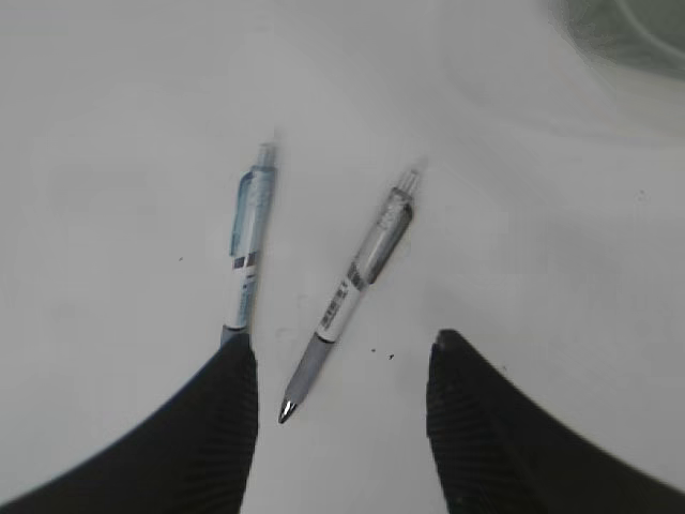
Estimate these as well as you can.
Input: what depth is the blue pen at [249, 252] at
Measure in millimetres.
Output: 265 mm
Input: What's the z-distance of the point at [367, 50] from the camera? Measure in millimetres.
Output: 247 mm
Input: What distance separates the point at [398, 200] from the camera? Measure in millimetres.
Output: 251 mm
Input: Estimate the distance from the camera to the point at [340, 172]. Measure in millimetres.
Output: 260 mm
Input: Does the point at [441, 66] appear closer to the camera than the point at [333, 407] in this picture?
Output: yes
Input: Which is further into the scene, the point at [209, 142] or the point at [141, 472]?
Output: the point at [209, 142]
